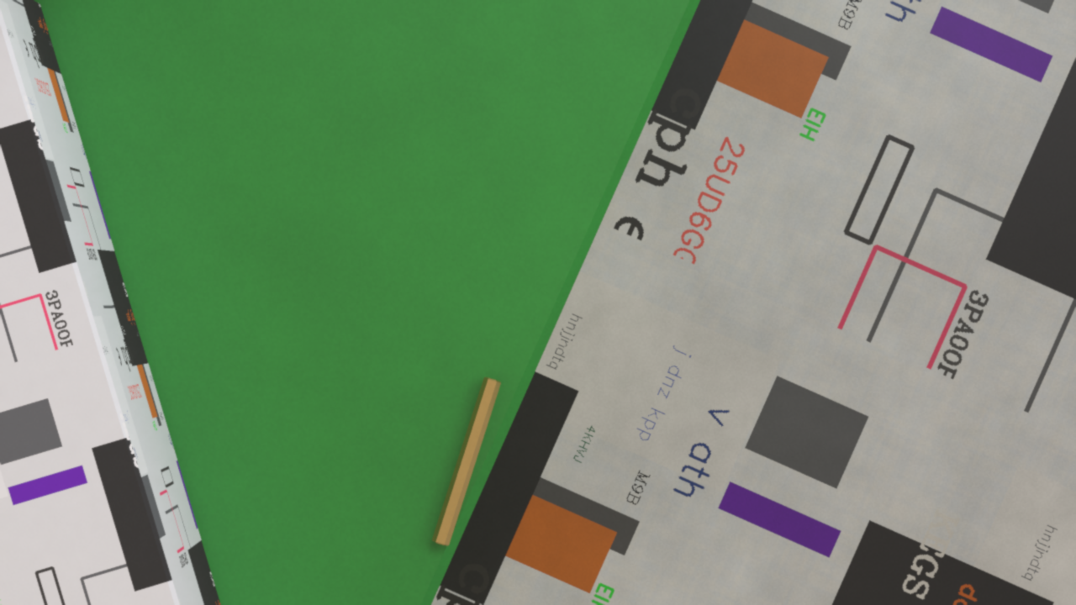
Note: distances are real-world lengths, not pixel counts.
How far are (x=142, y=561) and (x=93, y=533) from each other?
0.034 ft

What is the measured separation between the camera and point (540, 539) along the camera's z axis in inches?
52.37

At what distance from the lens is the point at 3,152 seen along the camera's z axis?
55.4cm

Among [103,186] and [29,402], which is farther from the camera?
[103,186]

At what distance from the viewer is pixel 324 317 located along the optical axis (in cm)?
61.2

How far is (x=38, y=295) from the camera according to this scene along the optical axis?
0.554 metres

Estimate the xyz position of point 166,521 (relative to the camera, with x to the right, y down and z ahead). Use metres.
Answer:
(-0.071, 0.042, 0.569)

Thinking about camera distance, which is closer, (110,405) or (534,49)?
(110,405)

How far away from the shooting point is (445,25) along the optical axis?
611mm

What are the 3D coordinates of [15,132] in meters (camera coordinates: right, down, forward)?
(-0.097, -0.032, 0.554)

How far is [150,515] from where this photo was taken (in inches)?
21.84

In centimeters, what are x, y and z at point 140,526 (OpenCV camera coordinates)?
(-7.4, 4.2, 55.4)

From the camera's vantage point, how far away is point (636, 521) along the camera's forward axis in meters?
1.330

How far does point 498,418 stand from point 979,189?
750mm

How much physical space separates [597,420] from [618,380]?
0.020 metres

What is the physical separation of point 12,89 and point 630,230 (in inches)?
31.02

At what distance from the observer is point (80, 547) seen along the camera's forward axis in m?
0.554

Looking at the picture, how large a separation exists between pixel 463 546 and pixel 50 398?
0.783m

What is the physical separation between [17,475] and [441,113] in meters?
0.119

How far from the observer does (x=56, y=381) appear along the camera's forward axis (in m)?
0.554
